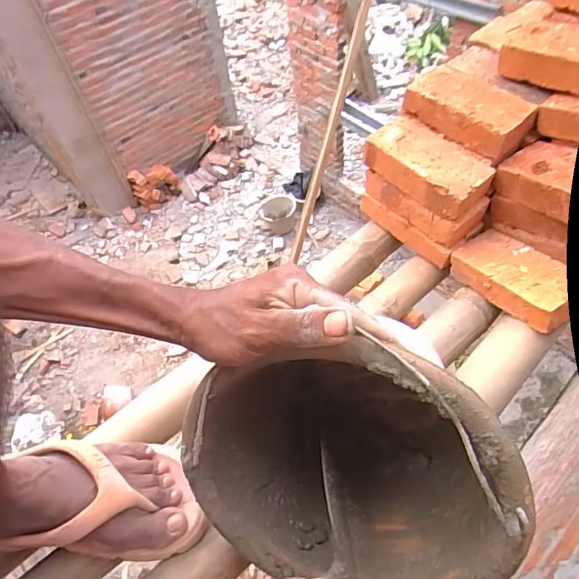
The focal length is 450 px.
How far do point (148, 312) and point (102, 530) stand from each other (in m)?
0.241

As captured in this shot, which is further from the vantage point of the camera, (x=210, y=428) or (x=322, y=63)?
(x=322, y=63)

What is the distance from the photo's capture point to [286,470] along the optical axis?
0.442 meters

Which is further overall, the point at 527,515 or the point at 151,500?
the point at 151,500

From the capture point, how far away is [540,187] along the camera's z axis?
1.800ft

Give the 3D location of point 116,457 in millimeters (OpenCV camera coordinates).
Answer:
(-179, 174, 470)

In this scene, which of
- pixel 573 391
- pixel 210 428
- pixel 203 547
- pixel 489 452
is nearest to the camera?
pixel 489 452

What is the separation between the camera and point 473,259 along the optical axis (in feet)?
1.961

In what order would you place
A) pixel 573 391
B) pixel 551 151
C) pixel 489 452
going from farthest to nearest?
pixel 573 391 → pixel 551 151 → pixel 489 452

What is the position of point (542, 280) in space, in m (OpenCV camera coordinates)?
(0.308, -0.011, 0.552)

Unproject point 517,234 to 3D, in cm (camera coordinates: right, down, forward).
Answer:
(31.2, -7.5, 62.0)

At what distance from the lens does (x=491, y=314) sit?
0.607 meters

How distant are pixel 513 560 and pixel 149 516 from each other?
32.0 centimetres

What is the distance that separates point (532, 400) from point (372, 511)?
2415 millimetres

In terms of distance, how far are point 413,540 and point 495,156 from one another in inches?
18.19

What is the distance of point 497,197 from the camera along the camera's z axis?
617 millimetres

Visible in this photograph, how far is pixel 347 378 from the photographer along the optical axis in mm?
492

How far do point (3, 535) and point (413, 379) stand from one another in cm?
39.8

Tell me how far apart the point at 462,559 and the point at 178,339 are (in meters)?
0.269

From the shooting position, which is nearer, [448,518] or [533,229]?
[448,518]

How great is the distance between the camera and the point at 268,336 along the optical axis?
28.3 cm

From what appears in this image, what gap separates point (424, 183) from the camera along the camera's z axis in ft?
1.911

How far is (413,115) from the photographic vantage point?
649 mm
